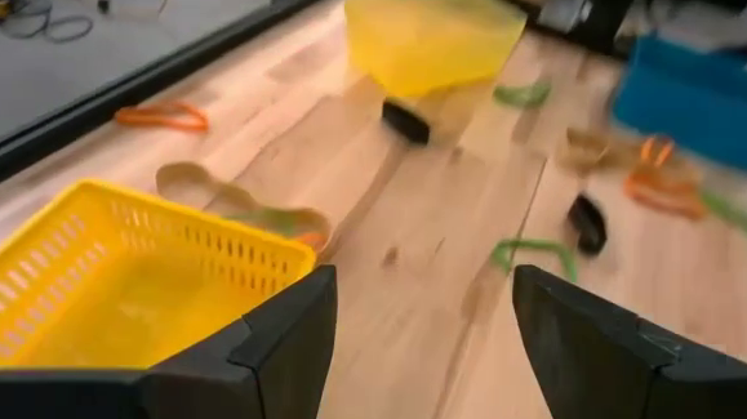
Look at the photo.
**how far from the bright yellow basket at column 129, row 282 are the gripper tips right now
Answer in cm. Answer in a sentence.**
The gap is 23.9 cm.

